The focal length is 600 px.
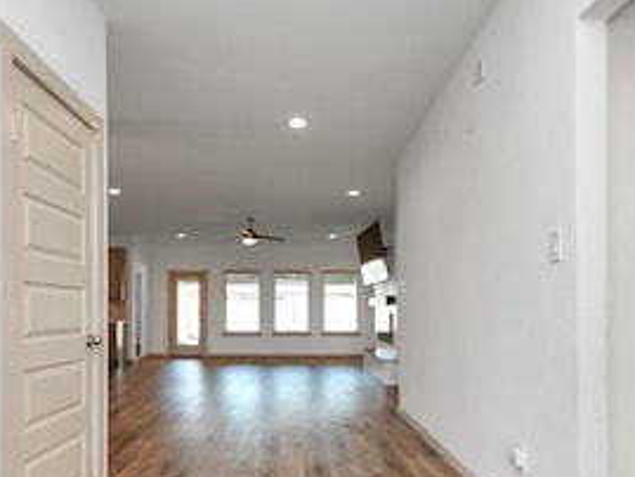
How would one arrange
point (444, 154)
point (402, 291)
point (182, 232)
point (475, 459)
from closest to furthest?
point (475, 459) < point (444, 154) < point (402, 291) < point (182, 232)

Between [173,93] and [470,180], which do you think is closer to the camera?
[470,180]

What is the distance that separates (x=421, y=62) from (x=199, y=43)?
1.42 m

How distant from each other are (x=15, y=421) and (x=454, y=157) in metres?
3.11

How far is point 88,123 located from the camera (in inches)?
117

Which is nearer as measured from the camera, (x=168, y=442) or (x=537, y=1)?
(x=537, y=1)

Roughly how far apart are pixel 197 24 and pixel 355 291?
10433 millimetres

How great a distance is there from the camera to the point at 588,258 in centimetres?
229

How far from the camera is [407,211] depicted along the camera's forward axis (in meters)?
5.89

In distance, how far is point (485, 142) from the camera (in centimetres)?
348

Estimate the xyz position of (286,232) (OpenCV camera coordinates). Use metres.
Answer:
(-0.64, -0.05, 11.80)

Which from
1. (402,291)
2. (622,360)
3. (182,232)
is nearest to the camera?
(622,360)

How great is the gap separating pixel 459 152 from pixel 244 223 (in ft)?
22.6

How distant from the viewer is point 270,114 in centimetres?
490

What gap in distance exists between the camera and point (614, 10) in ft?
7.77

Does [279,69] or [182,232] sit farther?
[182,232]

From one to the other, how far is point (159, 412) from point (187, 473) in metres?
2.44

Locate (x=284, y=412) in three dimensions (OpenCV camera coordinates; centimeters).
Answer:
(-37, 186, 617)

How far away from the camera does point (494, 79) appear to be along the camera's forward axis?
3.34 m

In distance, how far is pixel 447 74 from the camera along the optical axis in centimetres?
422

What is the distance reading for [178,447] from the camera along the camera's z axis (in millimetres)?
4500

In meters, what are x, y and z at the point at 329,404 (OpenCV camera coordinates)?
(0.12, 1.93, 6.69)

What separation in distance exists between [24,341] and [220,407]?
4.45m
